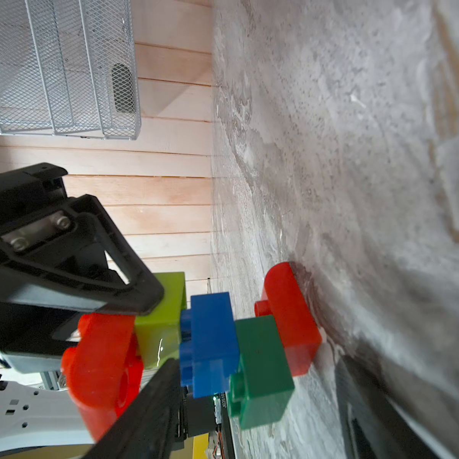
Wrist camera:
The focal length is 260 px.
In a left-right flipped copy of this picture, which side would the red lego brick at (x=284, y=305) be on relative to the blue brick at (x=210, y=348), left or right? left
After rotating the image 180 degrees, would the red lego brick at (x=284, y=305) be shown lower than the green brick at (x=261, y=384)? yes
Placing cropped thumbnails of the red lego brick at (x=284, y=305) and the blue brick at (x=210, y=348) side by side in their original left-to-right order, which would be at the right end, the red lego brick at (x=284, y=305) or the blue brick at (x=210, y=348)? the red lego brick
